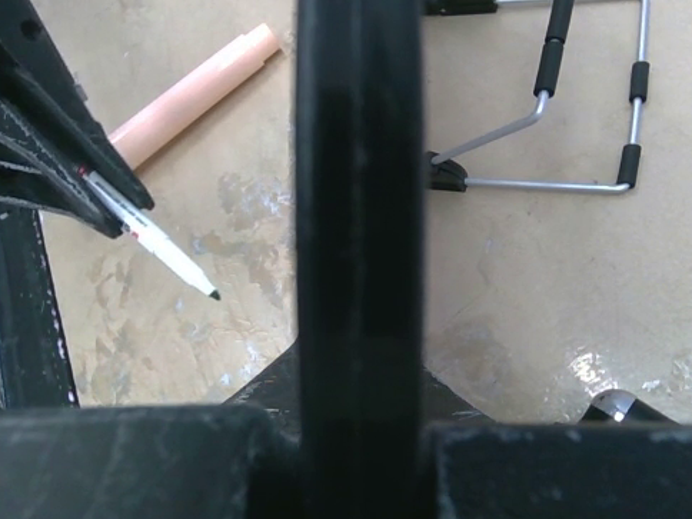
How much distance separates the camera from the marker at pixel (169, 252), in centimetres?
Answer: The estimated depth of the marker at pixel (169, 252) from the camera is 22.4 cm.
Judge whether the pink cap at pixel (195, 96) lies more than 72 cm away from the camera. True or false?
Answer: False
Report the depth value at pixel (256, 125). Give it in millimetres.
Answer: In this image, the depth of pixel (256, 125) is roughly 470 mm.
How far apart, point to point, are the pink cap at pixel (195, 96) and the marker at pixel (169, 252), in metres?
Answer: The distance separating the pink cap at pixel (195, 96) and the marker at pixel (169, 252) is roughly 0.287 m.
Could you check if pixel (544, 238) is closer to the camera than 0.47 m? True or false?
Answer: True
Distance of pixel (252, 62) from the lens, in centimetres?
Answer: Looking through the camera, pixel (252, 62) is about 47.2 cm away.
